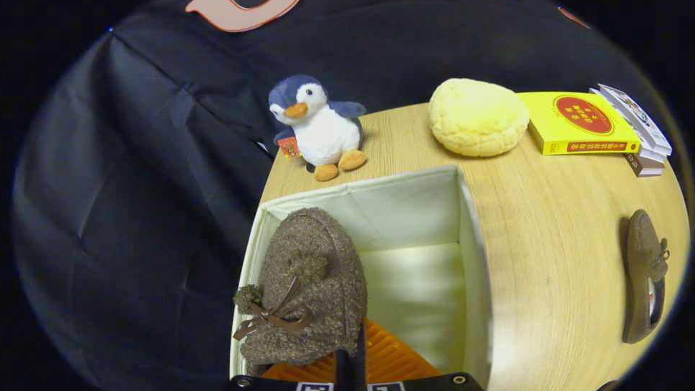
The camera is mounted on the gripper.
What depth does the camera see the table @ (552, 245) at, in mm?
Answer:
about 222 millimeters
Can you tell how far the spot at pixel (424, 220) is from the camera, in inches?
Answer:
about 8.8 inches
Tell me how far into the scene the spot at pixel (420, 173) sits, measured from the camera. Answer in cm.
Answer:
about 16.5 centimeters
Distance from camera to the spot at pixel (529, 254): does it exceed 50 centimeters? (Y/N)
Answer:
N
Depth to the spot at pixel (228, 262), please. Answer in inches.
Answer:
about 28.5 inches
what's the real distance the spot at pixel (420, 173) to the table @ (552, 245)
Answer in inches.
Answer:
about 9.8 inches
